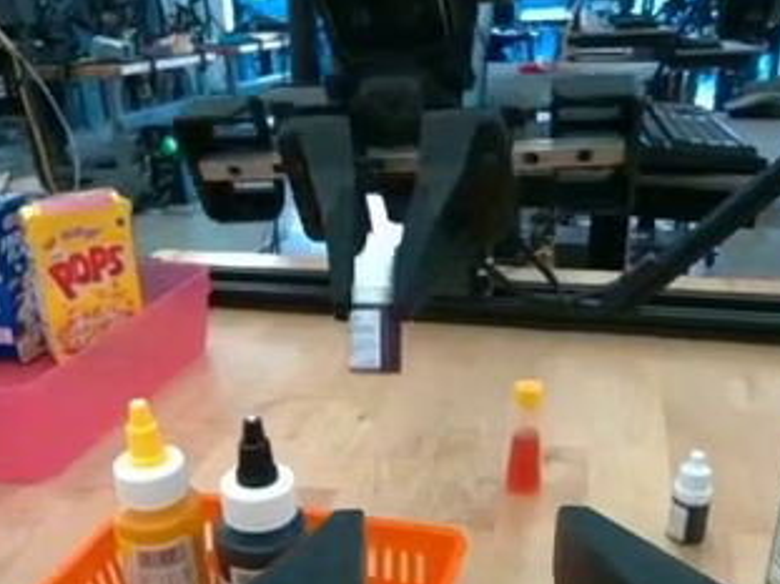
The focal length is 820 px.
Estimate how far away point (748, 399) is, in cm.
56.3
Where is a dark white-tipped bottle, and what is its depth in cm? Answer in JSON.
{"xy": [259, 510], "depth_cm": 29.0}
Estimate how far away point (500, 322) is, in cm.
70.5
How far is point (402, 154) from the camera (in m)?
0.318
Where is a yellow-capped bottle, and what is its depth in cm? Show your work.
Pixel: (156, 530)
Edge pixels: (116, 532), (205, 519)
Span in pixels = √((205 - 116)² + (532 - 519)²) = 90 px
Real span ≈ 3.4 cm
Depth = focal length × real span / span in pixels = 820 × 3.4 / 90 = 31.0 cm
